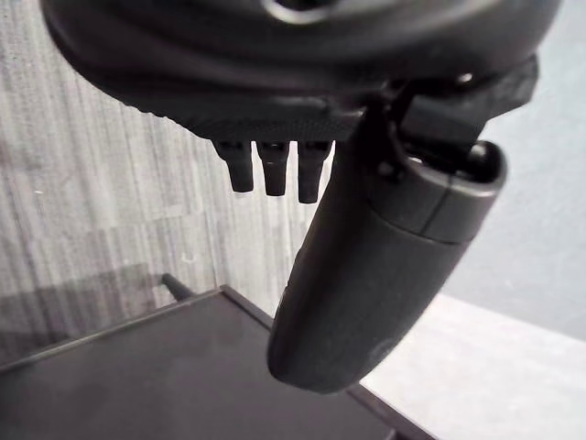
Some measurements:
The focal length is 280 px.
Which lies at a shorter distance from the camera: the surface at [212, 121] or the surface at [143, 283]? -> The surface at [212, 121]
If you measured from the camera, would the surface at [53, 159] or the surface at [136, 249] be closer? -> The surface at [53, 159]
So how much further back is the surface at [207, 250] than the surface at [59, 99], then, in centimeters? -> 26.1 centimeters
Estimate how far from the lens the surface at [338, 209] is. Answer in centimeters. -> 5.9 centimeters
